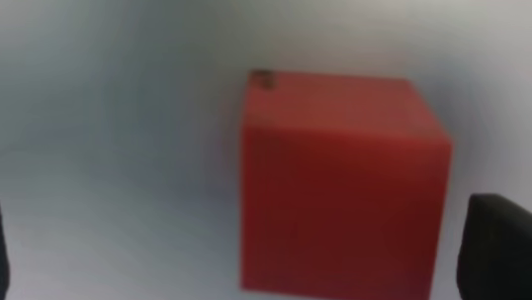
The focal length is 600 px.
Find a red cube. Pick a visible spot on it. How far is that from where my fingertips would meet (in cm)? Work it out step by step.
Where the fingertips would meet: at (237, 215), depth ~ 12.4 cm
Red cube: at (339, 189), depth ~ 11.7 cm
Forward = object depth - fingertip depth = 11.7 - 12.4 = -0.7 cm
Right of the fingertips ~ 2.0 cm
Down from the fingertips ~ -0.7 cm
Total distance = sqrt(forward**2 + right**2 + down**2) = sqrt((-0.7)**2 + 2.0**2 + (-0.7)**2) = 2.2 cm
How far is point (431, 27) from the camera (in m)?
0.14
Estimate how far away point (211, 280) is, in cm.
16.8
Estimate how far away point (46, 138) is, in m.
0.16
